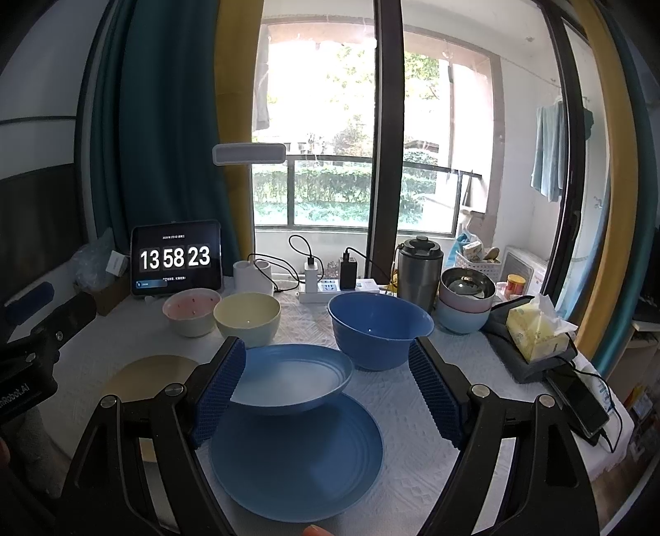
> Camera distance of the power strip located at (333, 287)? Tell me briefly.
About 596 millimeters.
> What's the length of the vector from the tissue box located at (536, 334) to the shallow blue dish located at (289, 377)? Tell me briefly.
Around 422 millimeters.
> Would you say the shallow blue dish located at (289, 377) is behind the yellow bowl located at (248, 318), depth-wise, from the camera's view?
No.
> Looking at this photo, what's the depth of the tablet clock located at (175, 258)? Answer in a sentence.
The tablet clock located at (175, 258) sits about 543 millimeters away.
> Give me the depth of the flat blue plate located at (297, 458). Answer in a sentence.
That's 228 millimeters.
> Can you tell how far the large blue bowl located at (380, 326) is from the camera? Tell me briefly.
Approximately 442 millimeters.
